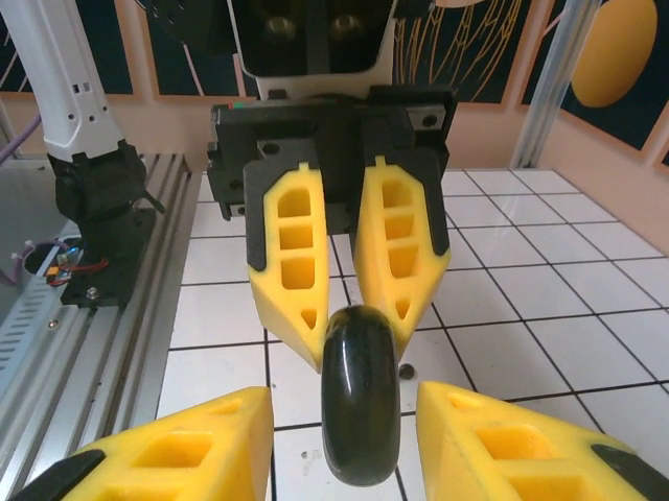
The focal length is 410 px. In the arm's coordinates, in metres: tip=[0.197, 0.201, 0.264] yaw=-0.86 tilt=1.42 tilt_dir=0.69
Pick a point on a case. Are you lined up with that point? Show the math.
Case: at (361, 402)
Where the gripper would land if it went straight down: (343, 406)
Offset right in the image ≈ 0.004 m
Offset up in the image ≈ 0.000 m
Image right, in the arm's axes = (cos(yaw), sin(yaw)) = (cos(-0.86), sin(-0.86)) = (0.652, -0.758)
Image up, in the arm's axes = (-sin(yaw), cos(yaw)) = (0.758, 0.652)
Move = offset right × image right + offset up × image up = 0.004 × (0.652, -0.758) + 0.000 × (0.758, 0.652) = (0.003, -0.003) m
New position = tip + move = (0.197, 0.201) + (0.003, -0.003) = (0.200, 0.198) m
Distance to move = √(0.003² + (-0.003)²) = 0.004 m
Lined up (within 0.02 m)? 0.004 < 0.02, so yes
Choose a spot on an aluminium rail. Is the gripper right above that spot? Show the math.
Aluminium rail: at (73, 344)
Where the gripper would land if it went straight down: (343, 406)
Offset right in the image ≈ -0.241 m
Offset up in the image ≈ 0.229 m
Image right, in the arm's axes = (cos(yaw), sin(yaw)) = (cos(-0.86), sin(-0.86)) = (0.652, -0.758)
Image up, in the arm's axes = (-sin(yaw), cos(yaw)) = (0.758, 0.652)
Move = offset right × image right + offset up × image up = -0.241 × (0.652, -0.758) + 0.229 × (0.758, 0.652) = (0.016, 0.332) m
New position = tip + move = (0.197, 0.201) + (0.016, 0.332) = (0.213, 0.533) m
Distance to move = √(0.016² + 0.332²) = 0.332 m
Lined up (within 0.02 m)? 0.332 ≥ 0.02, so no
